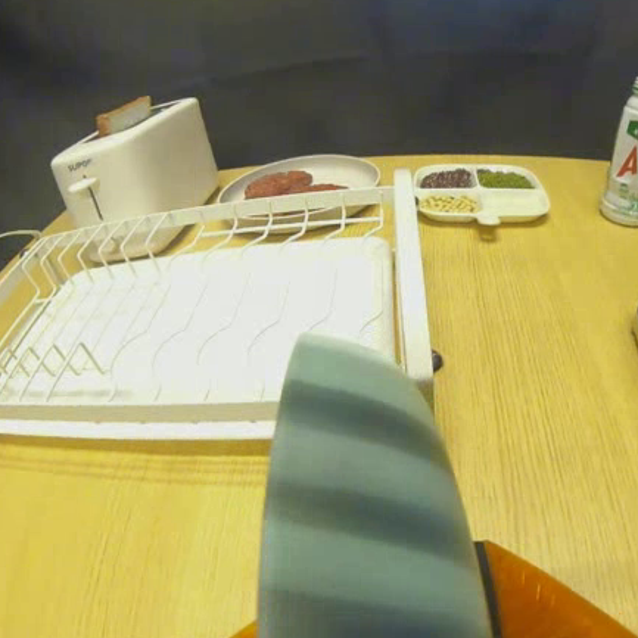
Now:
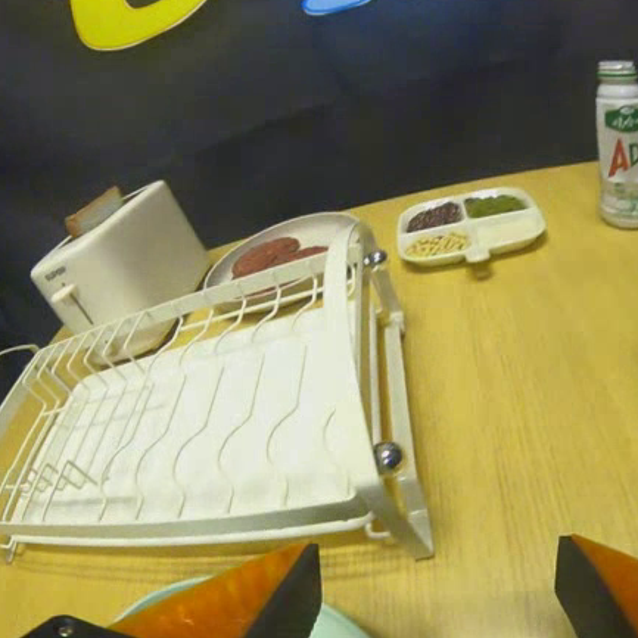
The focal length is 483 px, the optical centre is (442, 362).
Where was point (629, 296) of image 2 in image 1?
[617, 280]
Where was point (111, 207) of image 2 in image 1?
[142, 113]
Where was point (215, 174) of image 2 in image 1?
[239, 103]
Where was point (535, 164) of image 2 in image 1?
[548, 152]
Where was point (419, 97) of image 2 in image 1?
[452, 69]
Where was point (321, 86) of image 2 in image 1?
[364, 40]
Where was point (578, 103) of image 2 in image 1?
[599, 106]
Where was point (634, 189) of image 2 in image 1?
[636, 192]
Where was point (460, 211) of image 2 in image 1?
[472, 179]
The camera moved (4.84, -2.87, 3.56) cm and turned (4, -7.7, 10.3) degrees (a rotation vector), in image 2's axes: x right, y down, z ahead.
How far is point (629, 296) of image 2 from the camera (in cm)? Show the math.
Same point in image 1: (617, 280)
Lens distortion: too large to triangulate
Estimated depth ≈ 35.6 cm
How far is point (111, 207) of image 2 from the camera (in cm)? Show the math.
Same point in image 1: (142, 113)
Lens distortion: too large to triangulate
Estimated depth ≈ 48.0 cm
